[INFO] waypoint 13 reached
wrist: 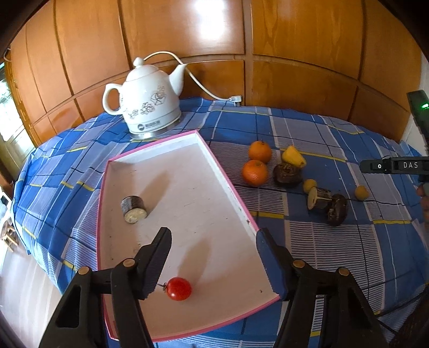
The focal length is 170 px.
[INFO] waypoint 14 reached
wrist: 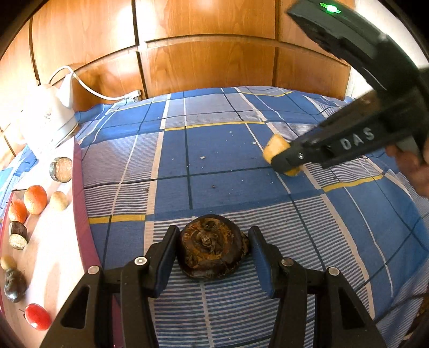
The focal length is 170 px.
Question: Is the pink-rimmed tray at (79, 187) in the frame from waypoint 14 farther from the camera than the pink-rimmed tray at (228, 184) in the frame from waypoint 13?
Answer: No

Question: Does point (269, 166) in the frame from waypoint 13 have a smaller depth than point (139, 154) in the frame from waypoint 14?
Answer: No

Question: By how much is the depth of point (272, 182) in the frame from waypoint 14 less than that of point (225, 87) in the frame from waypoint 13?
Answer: 10.8 in

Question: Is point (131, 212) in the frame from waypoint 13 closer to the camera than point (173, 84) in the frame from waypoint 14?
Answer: Yes

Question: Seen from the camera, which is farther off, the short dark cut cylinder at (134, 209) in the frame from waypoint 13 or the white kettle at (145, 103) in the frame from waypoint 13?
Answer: The white kettle

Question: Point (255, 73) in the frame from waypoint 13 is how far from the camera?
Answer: Approx. 15.0 in

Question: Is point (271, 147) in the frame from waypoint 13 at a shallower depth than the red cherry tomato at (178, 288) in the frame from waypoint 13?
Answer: No

